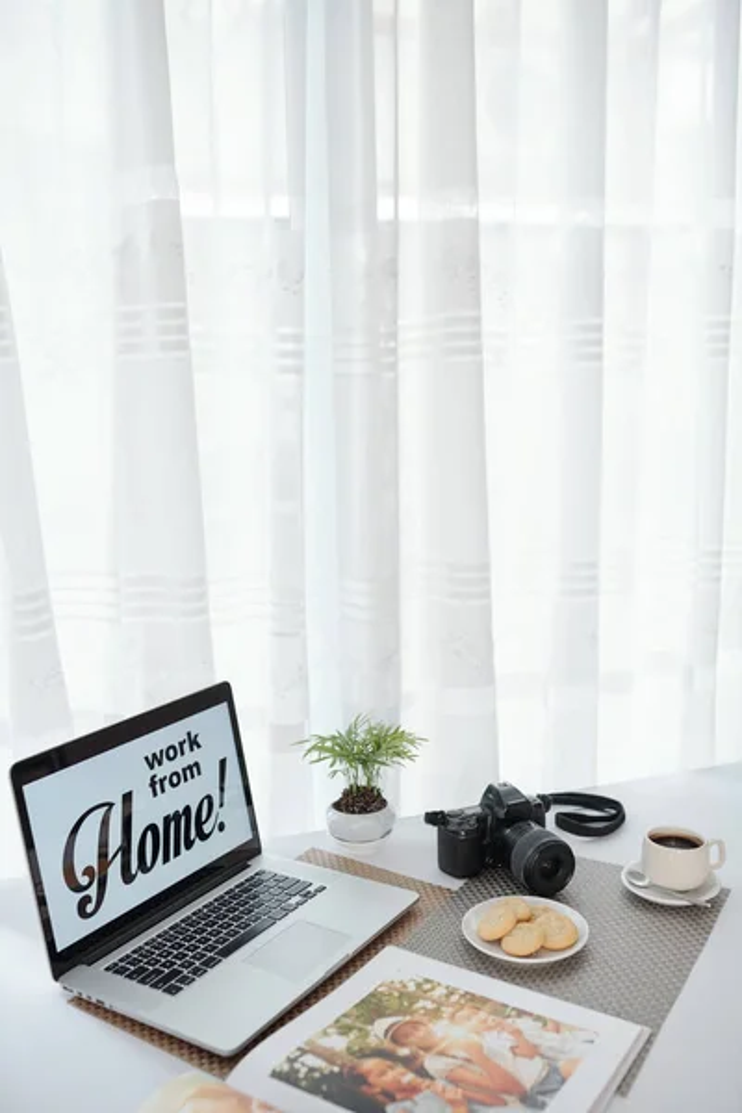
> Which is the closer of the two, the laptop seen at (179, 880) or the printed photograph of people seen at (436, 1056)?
Going with the printed photograph of people.
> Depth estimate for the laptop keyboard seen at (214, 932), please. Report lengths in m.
1.53 meters or so.
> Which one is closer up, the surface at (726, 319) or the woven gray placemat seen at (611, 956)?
Closer: the woven gray placemat seen at (611, 956)
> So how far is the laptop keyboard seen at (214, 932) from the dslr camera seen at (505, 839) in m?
~0.31 meters
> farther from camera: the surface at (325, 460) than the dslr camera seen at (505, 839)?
yes
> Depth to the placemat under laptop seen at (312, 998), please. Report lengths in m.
Approximately 1.45 meters.
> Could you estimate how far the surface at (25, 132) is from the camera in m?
It's about 1.77 meters away.
